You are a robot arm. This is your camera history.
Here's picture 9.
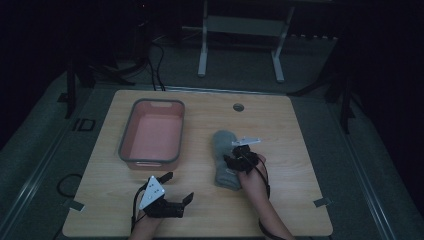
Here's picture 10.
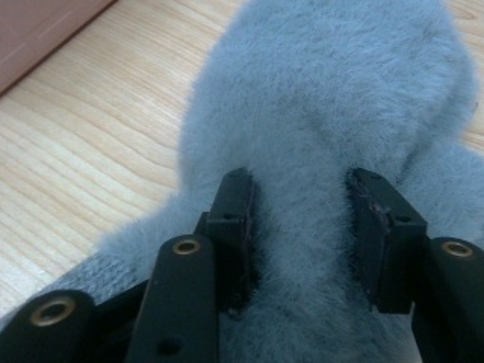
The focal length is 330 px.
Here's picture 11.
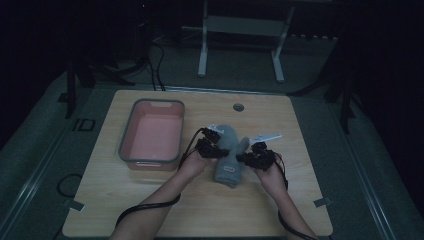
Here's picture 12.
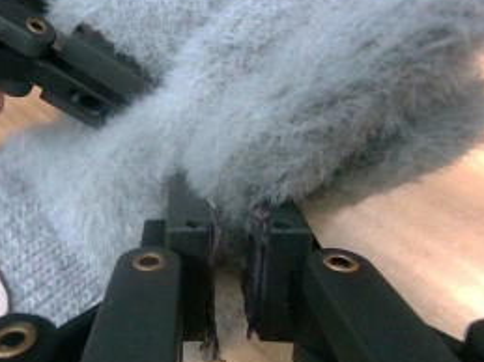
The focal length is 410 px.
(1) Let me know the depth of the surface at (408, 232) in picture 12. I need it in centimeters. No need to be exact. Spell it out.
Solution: sixteen centimetres
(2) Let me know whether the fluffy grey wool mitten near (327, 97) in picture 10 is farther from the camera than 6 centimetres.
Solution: yes
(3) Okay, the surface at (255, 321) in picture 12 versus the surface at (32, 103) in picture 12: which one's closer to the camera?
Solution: the surface at (255, 321) in picture 12
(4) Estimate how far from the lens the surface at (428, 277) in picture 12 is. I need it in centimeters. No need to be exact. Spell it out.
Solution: fifteen centimetres
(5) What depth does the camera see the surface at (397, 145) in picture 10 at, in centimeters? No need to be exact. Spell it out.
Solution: ten centimetres
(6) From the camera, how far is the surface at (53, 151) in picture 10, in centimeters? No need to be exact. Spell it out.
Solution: seventeen centimetres
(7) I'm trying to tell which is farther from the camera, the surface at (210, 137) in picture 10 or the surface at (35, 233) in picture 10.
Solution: the surface at (35, 233) in picture 10
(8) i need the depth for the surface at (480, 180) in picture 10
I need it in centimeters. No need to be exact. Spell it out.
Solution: eleven centimetres
